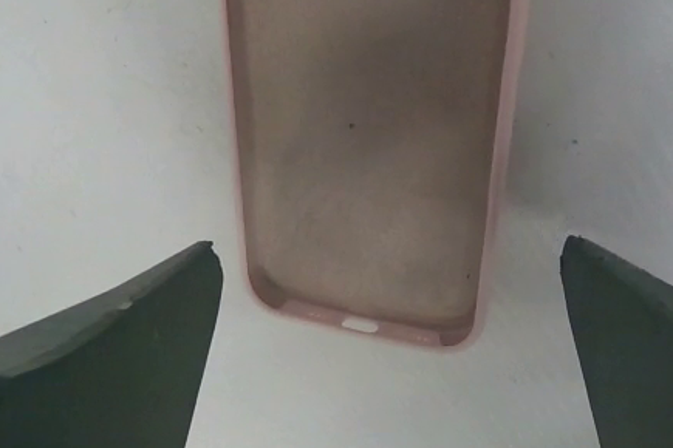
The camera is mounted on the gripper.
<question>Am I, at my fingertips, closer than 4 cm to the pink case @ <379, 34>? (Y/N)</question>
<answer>N</answer>
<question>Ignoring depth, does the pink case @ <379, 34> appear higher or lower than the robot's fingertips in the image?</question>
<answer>higher</answer>
